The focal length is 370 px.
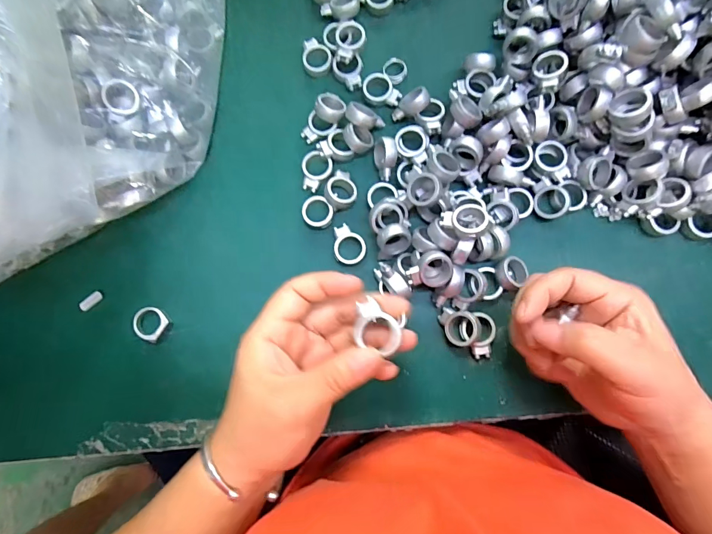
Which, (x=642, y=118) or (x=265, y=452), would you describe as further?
(x=642, y=118)

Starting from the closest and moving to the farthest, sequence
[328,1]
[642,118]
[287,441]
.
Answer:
[287,441] → [642,118] → [328,1]

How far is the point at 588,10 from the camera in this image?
0.282 m

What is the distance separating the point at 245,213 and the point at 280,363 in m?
0.159

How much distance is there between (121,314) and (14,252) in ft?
0.319

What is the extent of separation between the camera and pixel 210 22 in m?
0.334

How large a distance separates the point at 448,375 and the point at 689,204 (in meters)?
0.222

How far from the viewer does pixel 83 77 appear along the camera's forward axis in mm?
277

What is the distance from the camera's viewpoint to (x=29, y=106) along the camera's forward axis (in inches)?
8.56

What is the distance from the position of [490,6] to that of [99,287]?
42.0 centimetres

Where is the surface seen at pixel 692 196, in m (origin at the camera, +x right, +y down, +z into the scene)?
(0.249, -0.052, 0.278)

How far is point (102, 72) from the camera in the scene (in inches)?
11.22

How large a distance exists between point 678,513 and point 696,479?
3.7 cm

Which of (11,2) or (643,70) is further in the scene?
(643,70)

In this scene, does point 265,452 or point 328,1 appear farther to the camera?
point 328,1

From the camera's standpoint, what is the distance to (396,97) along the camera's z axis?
1.059ft

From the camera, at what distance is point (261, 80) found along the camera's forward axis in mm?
339

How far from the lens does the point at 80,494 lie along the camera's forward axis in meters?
1.042

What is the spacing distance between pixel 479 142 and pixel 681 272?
0.193 m

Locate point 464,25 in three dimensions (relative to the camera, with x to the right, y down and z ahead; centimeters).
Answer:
(9.8, -21.8, 33.9)

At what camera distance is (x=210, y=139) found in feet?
1.068

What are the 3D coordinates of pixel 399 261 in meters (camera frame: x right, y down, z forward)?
(0.034, -0.004, 0.291)

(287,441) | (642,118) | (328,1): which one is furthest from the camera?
(328,1)
